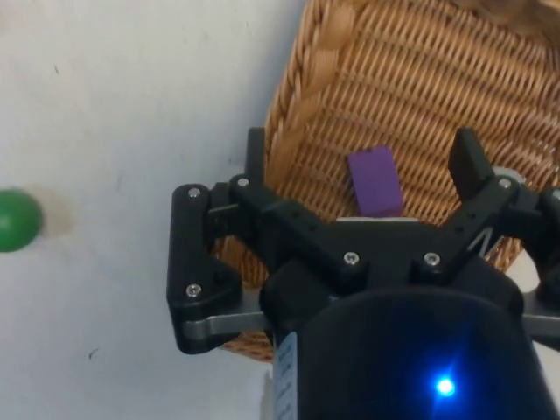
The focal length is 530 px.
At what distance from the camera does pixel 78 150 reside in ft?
1.23

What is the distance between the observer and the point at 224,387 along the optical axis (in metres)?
0.50

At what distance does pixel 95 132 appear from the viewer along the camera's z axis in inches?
14.56

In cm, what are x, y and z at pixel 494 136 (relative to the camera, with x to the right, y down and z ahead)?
(14.7, -5.7, 37.0)

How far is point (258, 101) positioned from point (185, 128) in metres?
0.05

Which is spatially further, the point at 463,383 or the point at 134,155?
the point at 134,155

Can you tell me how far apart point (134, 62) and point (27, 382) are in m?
0.32

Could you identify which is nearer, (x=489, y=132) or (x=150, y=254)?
(x=489, y=132)

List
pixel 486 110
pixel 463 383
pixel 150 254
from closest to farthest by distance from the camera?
1. pixel 463 383
2. pixel 486 110
3. pixel 150 254

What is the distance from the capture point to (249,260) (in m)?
0.40

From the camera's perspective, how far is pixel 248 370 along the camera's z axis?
493 mm

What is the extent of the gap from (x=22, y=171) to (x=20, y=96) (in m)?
0.06

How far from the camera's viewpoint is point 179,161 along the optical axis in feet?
1.26

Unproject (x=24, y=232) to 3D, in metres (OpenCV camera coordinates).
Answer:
(-0.178, 0.009, 0.371)

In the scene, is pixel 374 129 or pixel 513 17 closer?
pixel 513 17

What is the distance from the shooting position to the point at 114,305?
0.45 m

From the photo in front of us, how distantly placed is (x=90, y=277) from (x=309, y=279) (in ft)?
1.10

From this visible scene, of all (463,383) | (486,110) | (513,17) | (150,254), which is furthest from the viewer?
(150,254)

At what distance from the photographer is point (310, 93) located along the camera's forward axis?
1.045 ft

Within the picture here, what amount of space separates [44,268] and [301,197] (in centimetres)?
21.3

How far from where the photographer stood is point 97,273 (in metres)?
0.43

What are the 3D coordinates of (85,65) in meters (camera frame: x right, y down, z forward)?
(-0.127, -0.100, 0.346)

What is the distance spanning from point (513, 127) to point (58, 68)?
30.6cm
